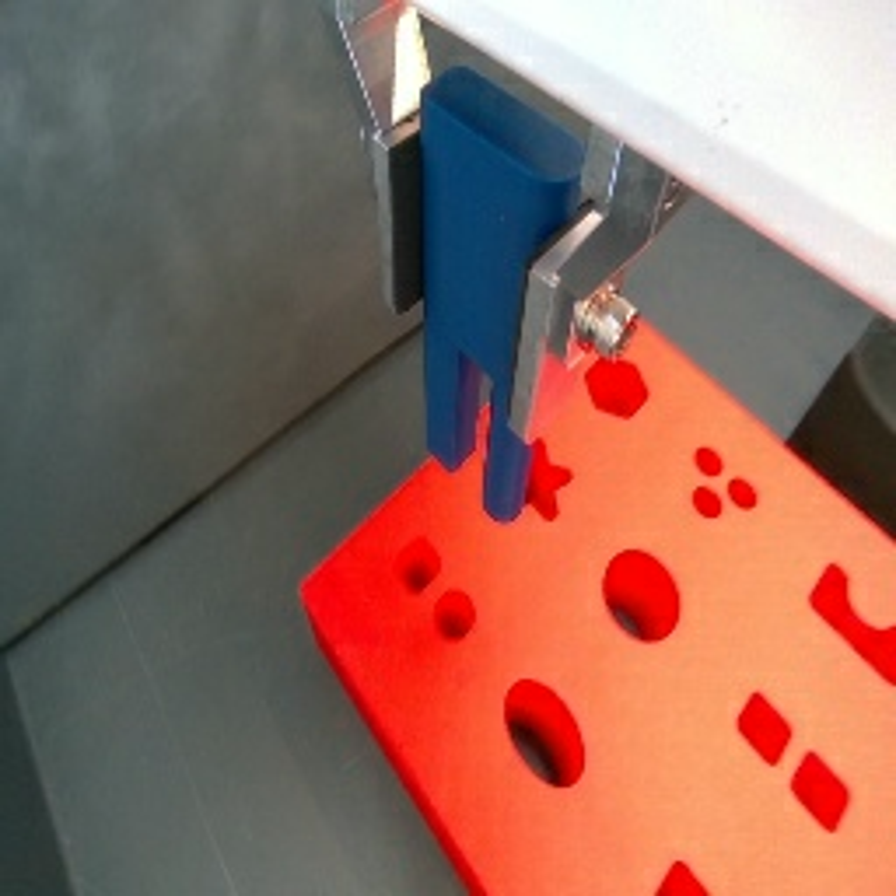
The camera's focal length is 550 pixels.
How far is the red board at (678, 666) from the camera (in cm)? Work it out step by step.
True span ≈ 24.1 cm
Opposite edges: (432, 821), (883, 538)
Apparent span = √((883 - 432)² + (821 - 538)²) = 532 px
Distance from the camera = focal length · true span / apparent span = 550 · 24.1 / 532 = 24.9 cm
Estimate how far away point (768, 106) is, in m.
0.064
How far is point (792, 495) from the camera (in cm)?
27.9
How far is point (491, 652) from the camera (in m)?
0.240
